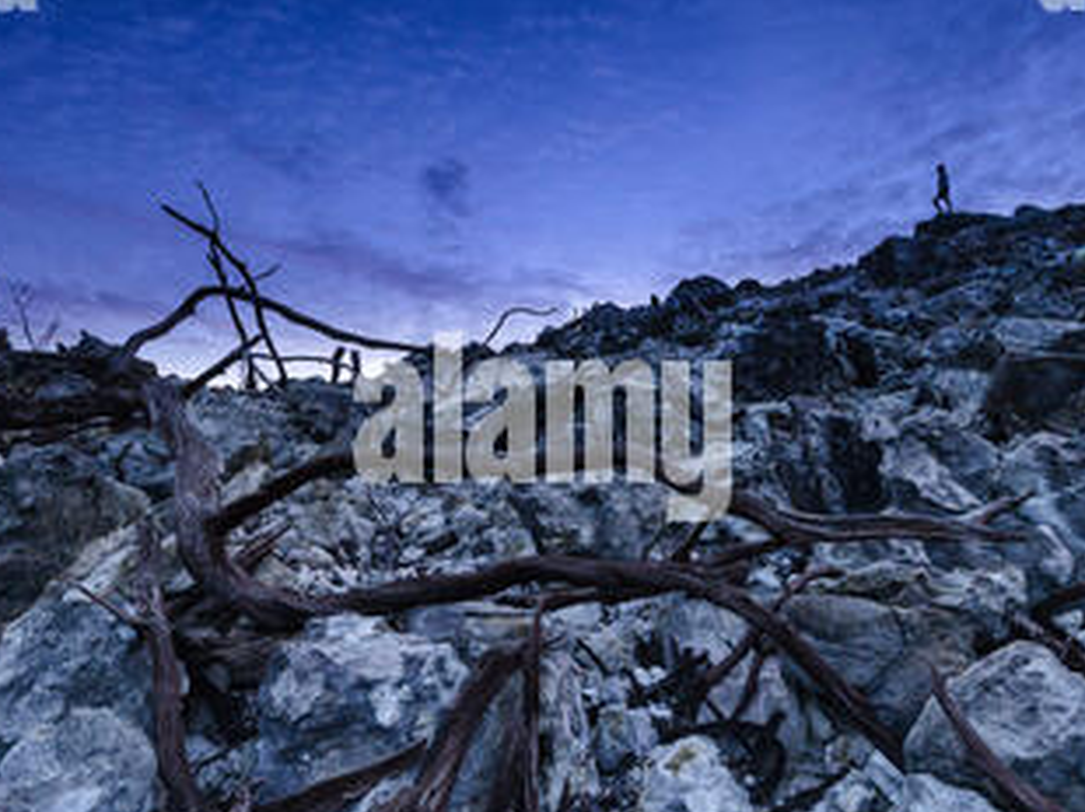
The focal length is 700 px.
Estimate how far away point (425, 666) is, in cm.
128.8
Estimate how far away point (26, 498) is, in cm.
182.0
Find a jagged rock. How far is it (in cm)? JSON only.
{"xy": [29, 757], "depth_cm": 115.0}
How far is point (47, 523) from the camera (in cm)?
182.2
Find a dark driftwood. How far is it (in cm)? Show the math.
Position in the image: (523, 572)
Opposite edges: (180, 523), (1013, 537)
Span in the image = √((1013 - 180)² + (537 - 523)²) = 833 px
Actual span ≈ 173.2 cm
Depth = focal length · actual span / span in the image = 700 · 173.2 / 833 = 145.5 cm
